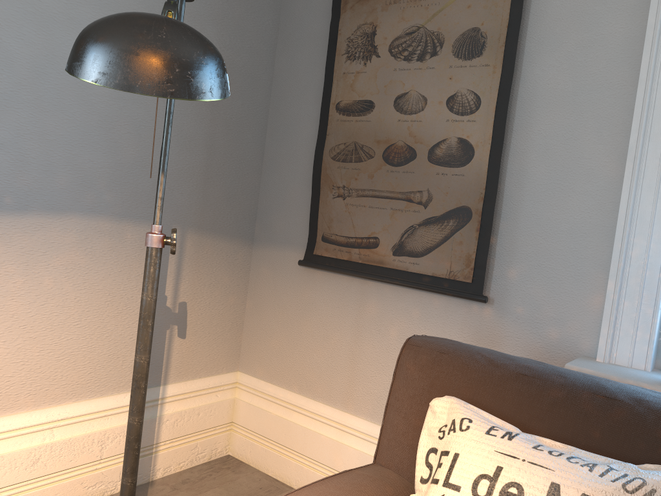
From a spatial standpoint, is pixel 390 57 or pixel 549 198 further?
pixel 390 57

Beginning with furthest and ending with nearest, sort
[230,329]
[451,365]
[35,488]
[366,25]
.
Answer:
1. [230,329]
2. [366,25]
3. [35,488]
4. [451,365]

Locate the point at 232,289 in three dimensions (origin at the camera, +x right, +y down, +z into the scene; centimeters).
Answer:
(-42, 19, 244)

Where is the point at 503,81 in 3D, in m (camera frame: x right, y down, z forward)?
(0.54, -0.51, 1.81)

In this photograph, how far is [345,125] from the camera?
85.5 inches

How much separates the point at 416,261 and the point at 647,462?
1046 millimetres

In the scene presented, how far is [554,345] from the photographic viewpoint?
5.65ft

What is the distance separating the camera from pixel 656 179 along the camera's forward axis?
156cm

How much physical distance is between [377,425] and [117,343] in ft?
3.21

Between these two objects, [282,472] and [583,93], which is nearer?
[583,93]

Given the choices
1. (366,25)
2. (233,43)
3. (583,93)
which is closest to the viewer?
(583,93)

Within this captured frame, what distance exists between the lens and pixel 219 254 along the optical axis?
7.74ft

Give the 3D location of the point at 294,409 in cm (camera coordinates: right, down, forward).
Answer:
(-15, 66, 230)

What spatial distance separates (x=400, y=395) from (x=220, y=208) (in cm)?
127

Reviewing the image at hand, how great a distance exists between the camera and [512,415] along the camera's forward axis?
46.0 inches

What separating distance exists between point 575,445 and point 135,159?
1.61 m

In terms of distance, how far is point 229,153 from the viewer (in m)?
2.33

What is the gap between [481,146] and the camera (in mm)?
1840

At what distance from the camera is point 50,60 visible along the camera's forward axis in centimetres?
173

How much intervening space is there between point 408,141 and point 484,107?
0.94ft

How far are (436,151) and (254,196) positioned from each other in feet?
2.88

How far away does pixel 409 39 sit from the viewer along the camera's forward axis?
2013mm

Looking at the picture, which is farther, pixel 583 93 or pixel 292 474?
pixel 292 474
